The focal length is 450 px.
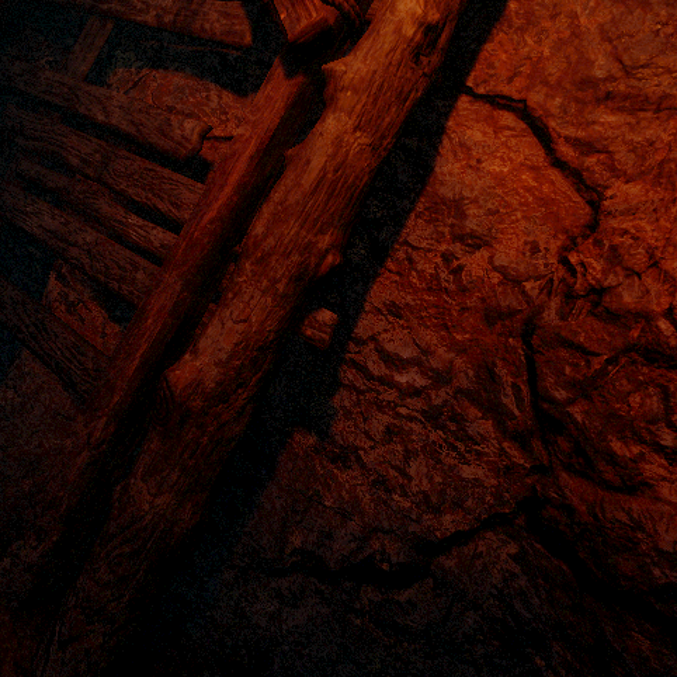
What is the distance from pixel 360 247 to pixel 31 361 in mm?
1966

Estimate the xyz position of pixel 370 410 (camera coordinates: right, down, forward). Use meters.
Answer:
(0.16, 0.39, 2.48)

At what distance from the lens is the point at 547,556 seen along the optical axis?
2.18 m

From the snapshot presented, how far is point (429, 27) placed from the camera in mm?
1648

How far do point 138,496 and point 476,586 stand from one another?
166cm

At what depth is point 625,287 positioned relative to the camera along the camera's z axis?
1907 mm

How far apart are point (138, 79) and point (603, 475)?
3.55 m

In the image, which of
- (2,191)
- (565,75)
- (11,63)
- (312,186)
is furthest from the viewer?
(11,63)

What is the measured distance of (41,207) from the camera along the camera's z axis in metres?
2.64

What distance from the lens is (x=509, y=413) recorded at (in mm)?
2185

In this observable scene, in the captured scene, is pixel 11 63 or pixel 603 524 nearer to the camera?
pixel 603 524

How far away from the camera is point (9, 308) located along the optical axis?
2.56 metres

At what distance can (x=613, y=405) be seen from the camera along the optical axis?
1867 mm

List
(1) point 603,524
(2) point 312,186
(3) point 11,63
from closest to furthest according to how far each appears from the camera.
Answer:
1. (2) point 312,186
2. (1) point 603,524
3. (3) point 11,63

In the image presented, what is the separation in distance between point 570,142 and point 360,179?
1075mm

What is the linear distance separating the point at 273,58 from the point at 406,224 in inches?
55.7

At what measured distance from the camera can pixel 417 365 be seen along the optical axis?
238cm

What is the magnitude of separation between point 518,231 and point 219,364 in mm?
1502

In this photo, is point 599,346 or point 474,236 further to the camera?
point 474,236

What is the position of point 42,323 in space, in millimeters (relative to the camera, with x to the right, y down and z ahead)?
(-1672, -84, 2435)

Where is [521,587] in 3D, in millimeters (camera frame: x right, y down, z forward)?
(860, 1176, 2258)

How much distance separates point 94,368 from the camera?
2246mm

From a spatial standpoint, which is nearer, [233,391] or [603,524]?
[233,391]
